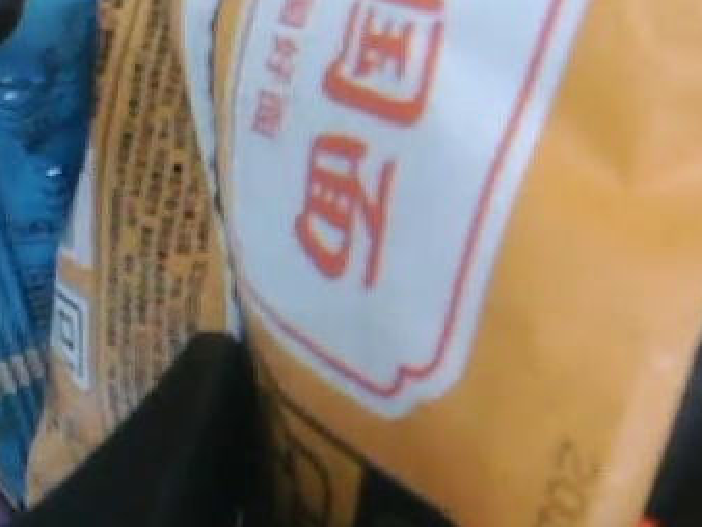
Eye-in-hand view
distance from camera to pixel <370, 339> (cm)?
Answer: 8.2
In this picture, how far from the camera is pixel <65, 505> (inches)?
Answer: 3.3
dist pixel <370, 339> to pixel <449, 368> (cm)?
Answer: 0.8
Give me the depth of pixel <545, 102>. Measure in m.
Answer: 0.071
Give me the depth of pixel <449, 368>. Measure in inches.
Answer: 3.0
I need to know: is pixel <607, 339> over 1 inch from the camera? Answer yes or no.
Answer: Yes
